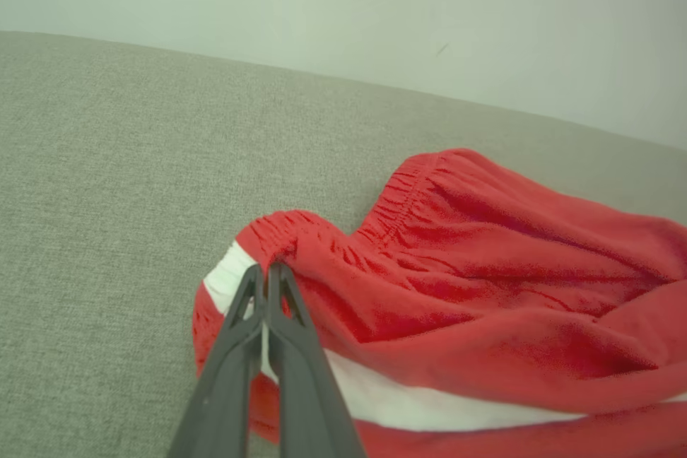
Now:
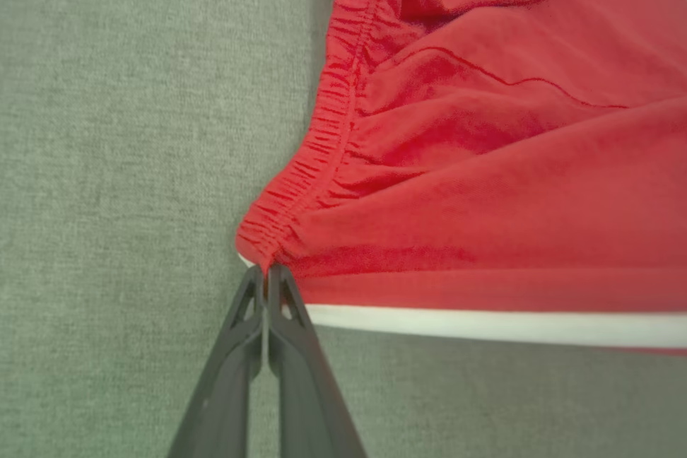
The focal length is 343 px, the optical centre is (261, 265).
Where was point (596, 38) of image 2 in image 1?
[601, 247]
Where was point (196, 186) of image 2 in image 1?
hidden
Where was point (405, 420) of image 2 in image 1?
out of view
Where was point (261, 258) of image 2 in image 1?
moved
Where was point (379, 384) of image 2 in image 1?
out of view
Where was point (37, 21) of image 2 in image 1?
[93, 258]
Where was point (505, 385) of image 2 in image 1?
out of view
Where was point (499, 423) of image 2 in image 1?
out of view
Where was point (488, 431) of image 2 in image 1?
out of view
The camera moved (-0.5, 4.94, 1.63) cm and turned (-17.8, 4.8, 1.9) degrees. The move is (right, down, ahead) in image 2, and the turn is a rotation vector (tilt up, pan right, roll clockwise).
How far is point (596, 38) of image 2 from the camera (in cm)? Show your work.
Match in image 1: (601, 247)
Lens distortion: too large to triangulate
Depth ≈ 17.7 cm
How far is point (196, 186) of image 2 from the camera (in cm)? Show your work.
Match in image 1: hidden, so can't triangulate
Depth ≈ 13.0 cm
